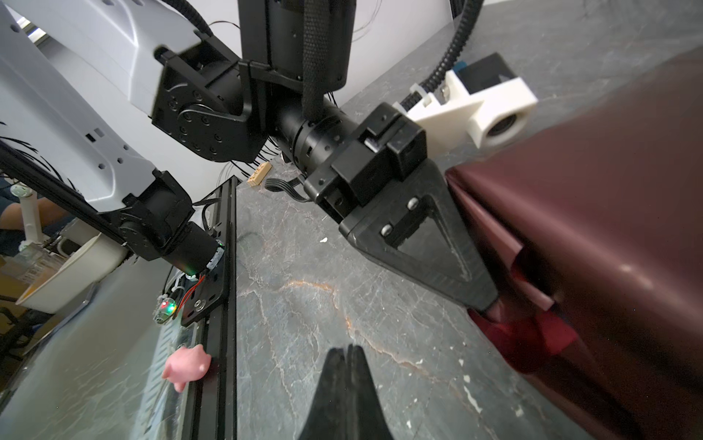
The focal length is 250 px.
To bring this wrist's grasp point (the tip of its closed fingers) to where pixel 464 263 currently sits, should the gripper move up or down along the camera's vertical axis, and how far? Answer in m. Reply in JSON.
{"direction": "up", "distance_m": 0.029}

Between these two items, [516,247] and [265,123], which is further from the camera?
[265,123]

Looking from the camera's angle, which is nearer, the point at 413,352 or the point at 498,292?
the point at 498,292

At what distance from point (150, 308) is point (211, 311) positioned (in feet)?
0.557

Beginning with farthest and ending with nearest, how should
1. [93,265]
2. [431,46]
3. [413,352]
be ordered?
[93,265]
[431,46]
[413,352]

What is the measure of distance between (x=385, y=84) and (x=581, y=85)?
36.6 centimetres

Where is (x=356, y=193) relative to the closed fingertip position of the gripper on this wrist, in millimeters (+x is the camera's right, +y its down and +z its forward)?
(6, -64, 38)

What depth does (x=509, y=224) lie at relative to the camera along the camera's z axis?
10.1cm

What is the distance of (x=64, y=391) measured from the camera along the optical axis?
1.222 feet

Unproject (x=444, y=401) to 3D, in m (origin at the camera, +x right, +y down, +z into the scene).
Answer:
(0.062, 0.106, 0.153)

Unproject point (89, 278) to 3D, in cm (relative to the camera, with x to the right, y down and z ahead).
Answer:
(-63.3, 13.8, 60.8)

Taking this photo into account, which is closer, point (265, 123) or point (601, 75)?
point (265, 123)

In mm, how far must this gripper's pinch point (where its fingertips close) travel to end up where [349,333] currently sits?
125

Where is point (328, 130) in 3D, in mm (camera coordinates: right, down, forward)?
(-11, -57, 169)

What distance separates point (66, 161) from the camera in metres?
0.247

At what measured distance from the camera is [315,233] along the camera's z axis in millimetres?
325

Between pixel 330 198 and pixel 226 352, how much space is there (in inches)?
9.02

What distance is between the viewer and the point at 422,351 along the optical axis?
0.176m

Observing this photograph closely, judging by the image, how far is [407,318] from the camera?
7.72 inches

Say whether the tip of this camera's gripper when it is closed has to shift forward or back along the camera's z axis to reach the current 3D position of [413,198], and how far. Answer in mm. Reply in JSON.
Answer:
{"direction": "forward", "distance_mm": 46}

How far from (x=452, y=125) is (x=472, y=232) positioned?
6.8cm

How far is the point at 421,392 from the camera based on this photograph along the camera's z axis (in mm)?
161

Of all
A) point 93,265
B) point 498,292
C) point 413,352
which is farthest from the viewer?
point 93,265

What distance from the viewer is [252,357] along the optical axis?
24.6 centimetres

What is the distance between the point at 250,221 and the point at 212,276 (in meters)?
0.114

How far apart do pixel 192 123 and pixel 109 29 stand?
64 millimetres

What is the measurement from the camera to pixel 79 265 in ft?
1.927
